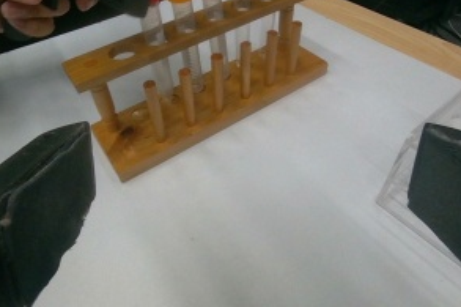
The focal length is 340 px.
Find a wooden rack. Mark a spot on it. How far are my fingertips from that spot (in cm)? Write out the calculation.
Where the fingertips would meet: at (243, 137), depth ≈ 11.2 cm
Wooden rack: at (143, 133), depth ≈ 30.0 cm
Forward = object depth - fingertip depth = 30.0 - 11.2 = 18.8 cm
Right of the fingertips ≈ -7.2 cm
Down from the fingertips ≈ 0.7 cm
Straight-line distance = √(forward² + right² + down²) = √(18.8² + (-7.2)² + 0.7²) = 20.1 cm
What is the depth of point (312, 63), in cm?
36.0
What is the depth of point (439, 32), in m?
1.563
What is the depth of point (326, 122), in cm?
31.9
